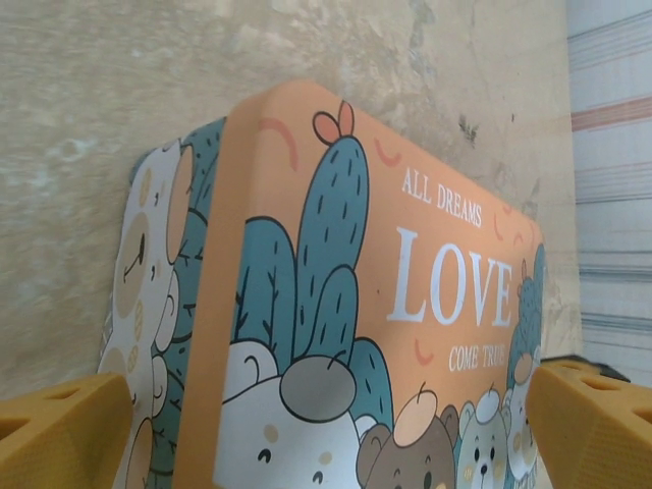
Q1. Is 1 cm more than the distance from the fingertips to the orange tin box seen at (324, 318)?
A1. no

